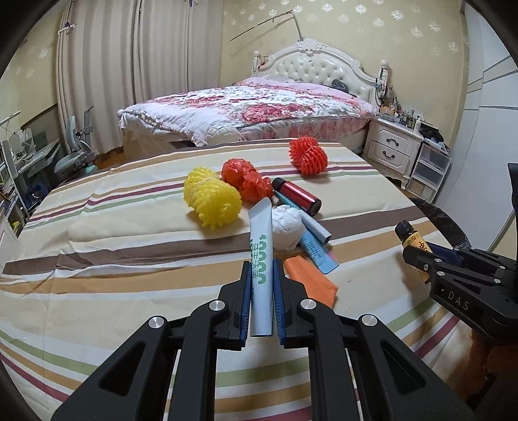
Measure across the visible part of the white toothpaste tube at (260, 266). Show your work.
Real size ≈ 1.2 cm
Edges: (251, 267), (272, 266)
Size in pixels = √((272 − 251)² + (267 − 266)²) = 21 px
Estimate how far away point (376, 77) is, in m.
1.451
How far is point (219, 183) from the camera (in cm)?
20.2
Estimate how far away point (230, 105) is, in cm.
74.0
